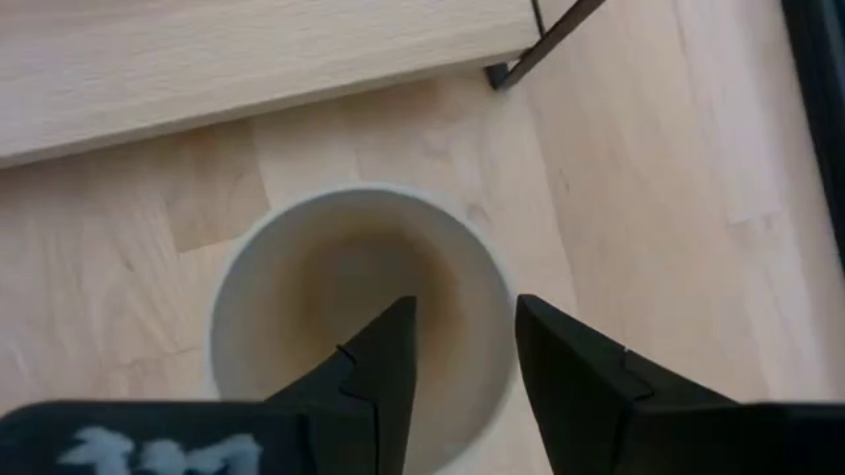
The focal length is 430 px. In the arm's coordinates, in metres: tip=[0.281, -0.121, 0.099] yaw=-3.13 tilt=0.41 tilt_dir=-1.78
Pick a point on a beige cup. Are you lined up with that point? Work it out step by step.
Beige cup: at (353, 265)
Where the gripper would land: (424, 286)
Offset right in the image ≈ -0.033 m
Offset up in the image ≈ 0.011 m
Image right, in the arm's axes = (cos(yaw), sin(yaw)) = (cos(-3.13), sin(-3.13)) = (-1.000, -0.012)
Image up, in the arm's axes = (-sin(yaw), cos(yaw)) = (0.012, -1.000)
Move = offset right · image right + offset up · image up = -0.033 · (-1.000, -0.012) + 0.011 · (0.012, -1.000) = (0.033, -0.011) m
New position = tip + move = (0.281, -0.121) + (0.033, -0.011) = (0.314, -0.132) m
Distance to move = √(0.033² + (-0.011)²) = 0.035 m
Lined up (within 0.02 m)? 0.035 ≥ 0.02, so no
